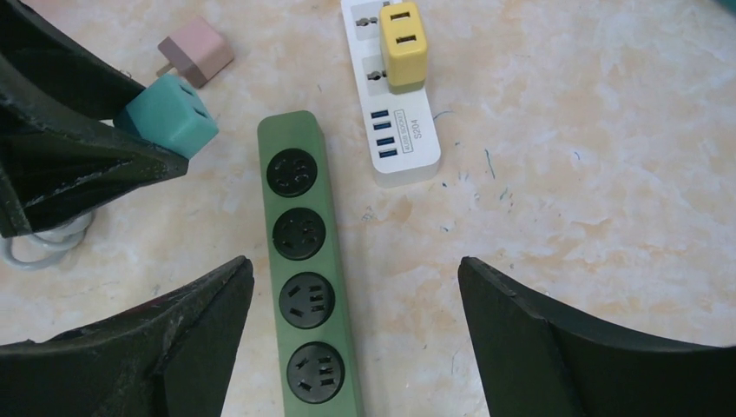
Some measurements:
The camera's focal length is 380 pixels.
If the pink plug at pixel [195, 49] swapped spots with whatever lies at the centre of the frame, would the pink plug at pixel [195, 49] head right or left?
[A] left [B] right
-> B
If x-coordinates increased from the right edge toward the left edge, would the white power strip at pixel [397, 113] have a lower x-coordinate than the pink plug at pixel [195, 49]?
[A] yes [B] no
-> A
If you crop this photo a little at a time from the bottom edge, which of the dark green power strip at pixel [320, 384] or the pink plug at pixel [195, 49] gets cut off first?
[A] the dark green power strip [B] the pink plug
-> A
